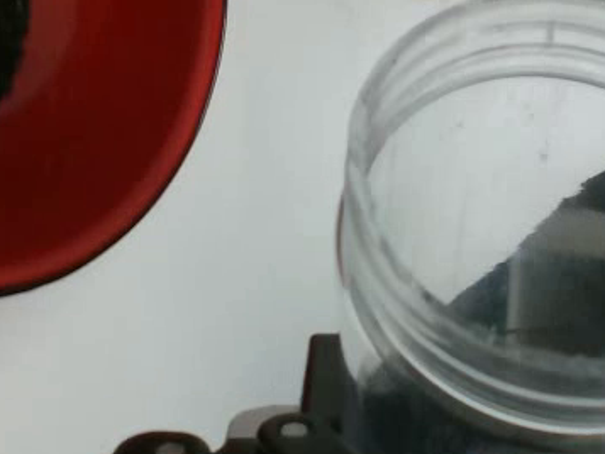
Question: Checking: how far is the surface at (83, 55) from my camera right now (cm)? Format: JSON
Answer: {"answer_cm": 31.9}

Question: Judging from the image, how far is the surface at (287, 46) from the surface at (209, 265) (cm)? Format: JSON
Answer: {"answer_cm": 9.8}

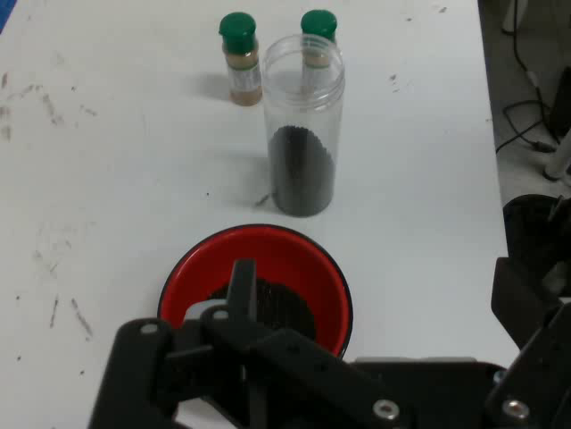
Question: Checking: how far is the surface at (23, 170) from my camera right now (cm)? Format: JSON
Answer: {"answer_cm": 58.0}

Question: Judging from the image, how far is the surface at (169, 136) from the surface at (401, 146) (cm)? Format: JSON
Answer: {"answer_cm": 25.4}

